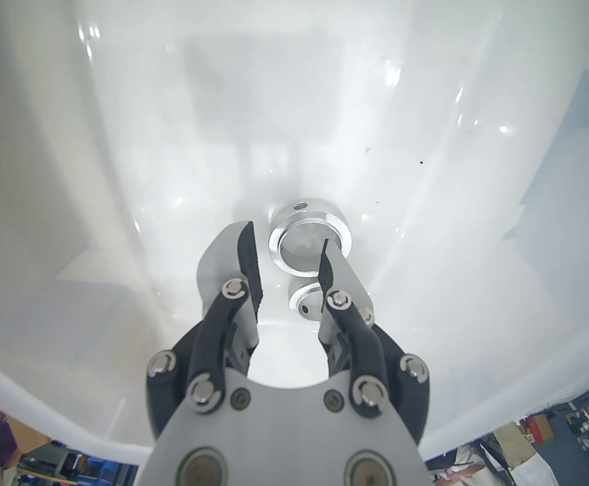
What distance separates the white tray at [414, 138] from the camera?
Answer: About 10.9 cm
Could you estimate how far the surface at [296, 253] is from the camera?
Answer: About 14.2 cm
Tell me the distance from the camera to the surface at [222, 39].
Answer: About 8.7 cm
How far does the camera sit from the surface at [305, 222]?
Answer: About 12.2 cm
Depth to the surface at [443, 466], please.
Answer: About 169.0 cm
